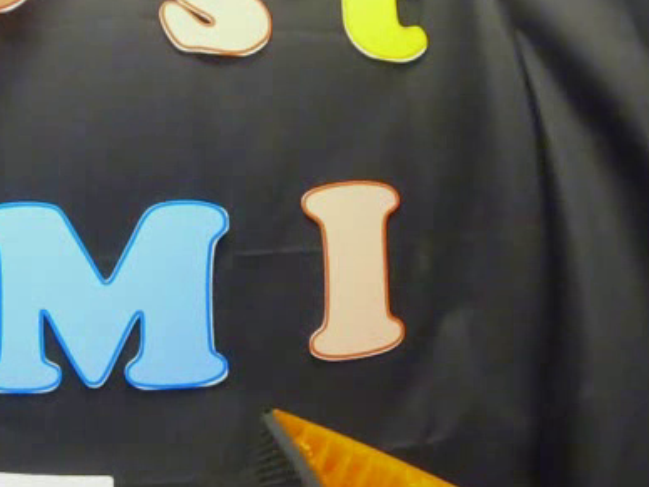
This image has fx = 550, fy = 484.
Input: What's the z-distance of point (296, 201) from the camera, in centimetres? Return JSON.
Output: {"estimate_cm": 81.8}
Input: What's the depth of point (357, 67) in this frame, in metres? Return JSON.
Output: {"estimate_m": 0.881}
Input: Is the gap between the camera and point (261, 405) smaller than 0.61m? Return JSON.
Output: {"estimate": false}
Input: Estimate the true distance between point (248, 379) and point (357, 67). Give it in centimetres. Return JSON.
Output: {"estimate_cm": 59.6}
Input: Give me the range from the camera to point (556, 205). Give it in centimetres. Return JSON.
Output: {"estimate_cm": 90.4}
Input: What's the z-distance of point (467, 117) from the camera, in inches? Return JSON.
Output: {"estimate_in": 37.8}
